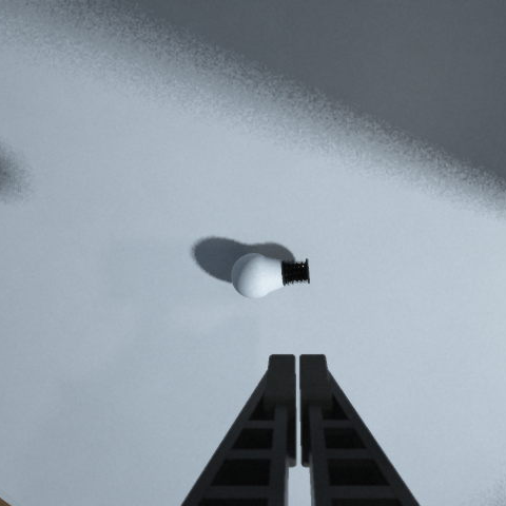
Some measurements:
- left/right distance from the fingertips to the spot at pixel column 391, row 15
I need it in centimeters. No need to be exact.
= right 4
- For a straight-on approach to the spot at pixel column 432, row 53, what lateral and vertical repositioning does the gripper need first in centimeters? No need to be exact.
= right 6 / up 10
- Looking at the image, does the bulb seen at column 266, row 274 sit to the right of the end effector?
= no
- The spot at pixel column 391, row 15 is how far from the camera in centimeters? No need to be exact.
= 18
- In the wrist image, what vertical offset does the spot at pixel column 391, row 15 have from the end effector's pointing axis in centimeters? No need to be exact.
= up 11
- If the hand keeps moving straight where it points, how far until the fingertips are level with the bulb seen at column 266, row 274 in centimeters? No need to be exact.
= 8
